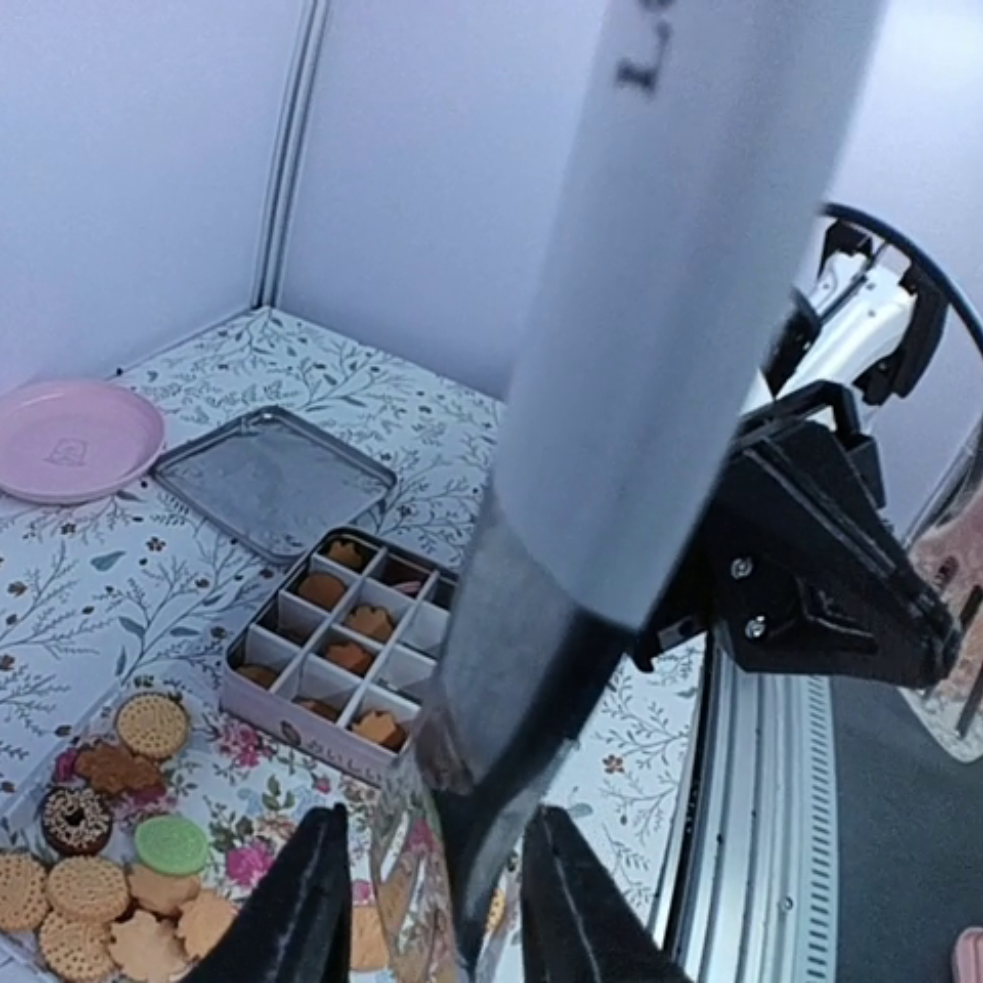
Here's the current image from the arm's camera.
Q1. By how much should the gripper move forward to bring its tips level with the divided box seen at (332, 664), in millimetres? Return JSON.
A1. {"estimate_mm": 290}

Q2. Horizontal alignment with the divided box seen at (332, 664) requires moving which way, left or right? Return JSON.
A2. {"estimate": "left"}

